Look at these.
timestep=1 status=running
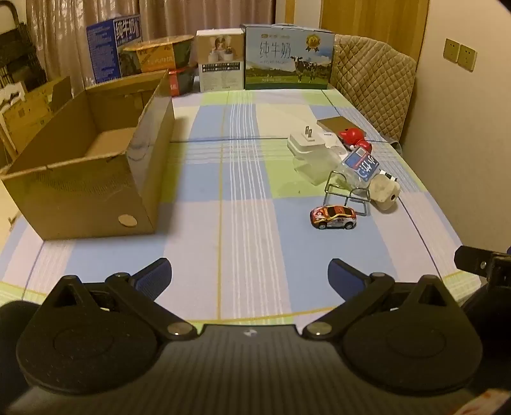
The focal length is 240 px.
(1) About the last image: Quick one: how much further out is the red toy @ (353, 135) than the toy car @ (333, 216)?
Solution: 12.9 cm
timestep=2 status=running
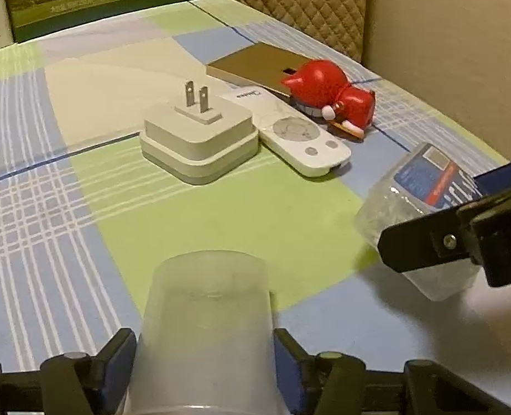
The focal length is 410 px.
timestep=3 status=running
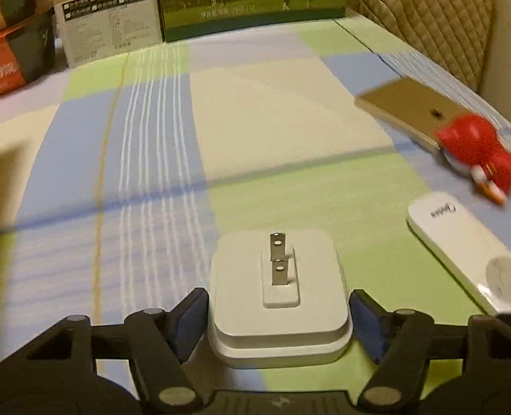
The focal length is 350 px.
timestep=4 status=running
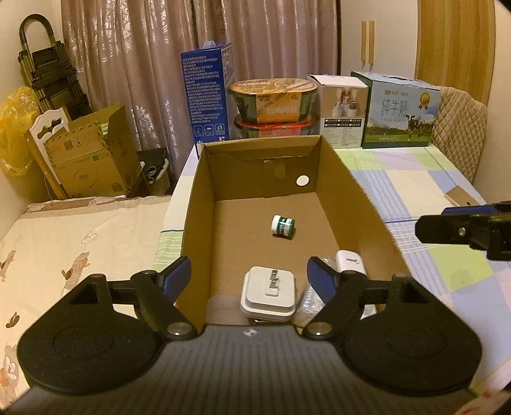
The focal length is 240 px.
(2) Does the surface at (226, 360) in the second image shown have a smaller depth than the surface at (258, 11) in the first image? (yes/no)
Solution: yes
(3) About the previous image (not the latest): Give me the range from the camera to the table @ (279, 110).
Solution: 28.8 cm
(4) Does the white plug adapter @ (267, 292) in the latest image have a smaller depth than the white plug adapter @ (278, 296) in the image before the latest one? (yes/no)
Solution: no
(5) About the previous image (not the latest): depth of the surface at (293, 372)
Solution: 14.2 cm
